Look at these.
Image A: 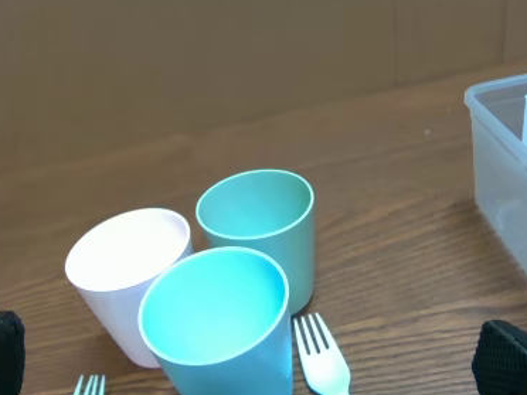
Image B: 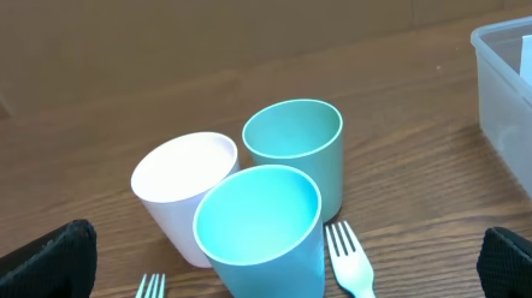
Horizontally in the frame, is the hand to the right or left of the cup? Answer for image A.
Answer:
right
